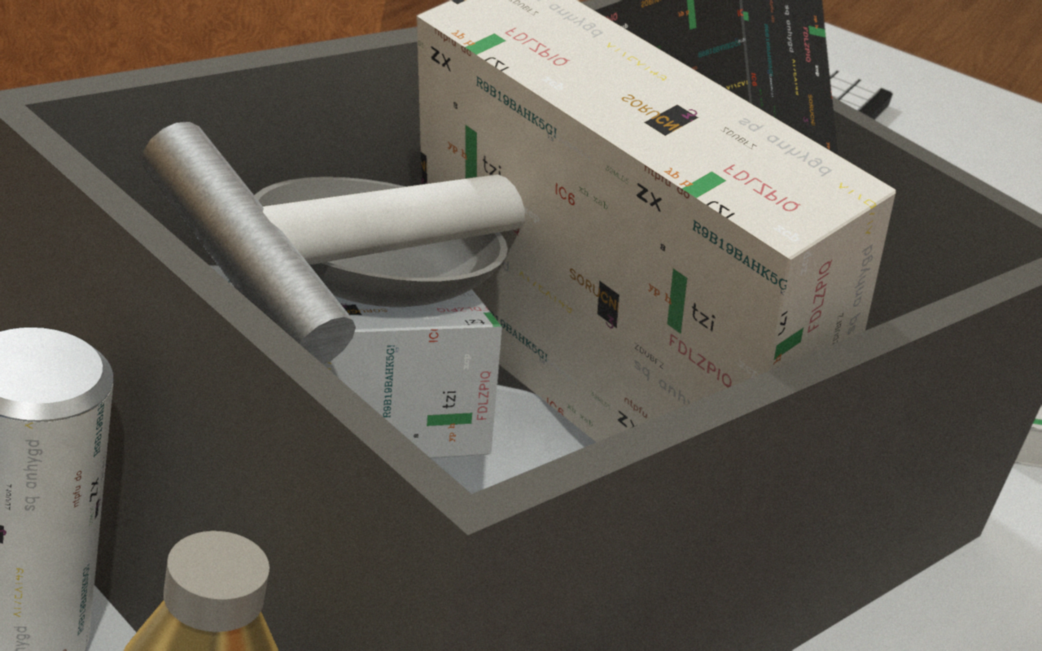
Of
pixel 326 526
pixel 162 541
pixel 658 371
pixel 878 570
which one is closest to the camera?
pixel 326 526

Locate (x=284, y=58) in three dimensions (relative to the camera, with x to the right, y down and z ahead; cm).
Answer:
(-10.6, -12.0, 73.2)

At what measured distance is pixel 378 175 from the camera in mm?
812

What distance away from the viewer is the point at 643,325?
672 millimetres

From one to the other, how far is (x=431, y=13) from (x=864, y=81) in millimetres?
672

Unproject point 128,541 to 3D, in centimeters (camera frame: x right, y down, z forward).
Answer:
(-15.4, 8.5, 64.0)

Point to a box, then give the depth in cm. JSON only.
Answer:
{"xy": [641, 211], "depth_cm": 63.8}

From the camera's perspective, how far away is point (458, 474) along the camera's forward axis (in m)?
0.762

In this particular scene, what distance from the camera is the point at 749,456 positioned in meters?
0.588

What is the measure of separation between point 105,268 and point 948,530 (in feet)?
1.401

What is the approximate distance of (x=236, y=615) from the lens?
1.571 ft

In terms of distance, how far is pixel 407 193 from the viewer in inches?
25.99

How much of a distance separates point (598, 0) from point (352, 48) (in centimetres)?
17.7

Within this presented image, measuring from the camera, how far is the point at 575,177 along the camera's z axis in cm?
66.2

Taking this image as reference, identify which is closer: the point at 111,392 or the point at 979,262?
the point at 111,392

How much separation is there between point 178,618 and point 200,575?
1.4 centimetres

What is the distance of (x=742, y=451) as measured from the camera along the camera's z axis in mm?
582

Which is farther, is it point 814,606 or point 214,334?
point 814,606
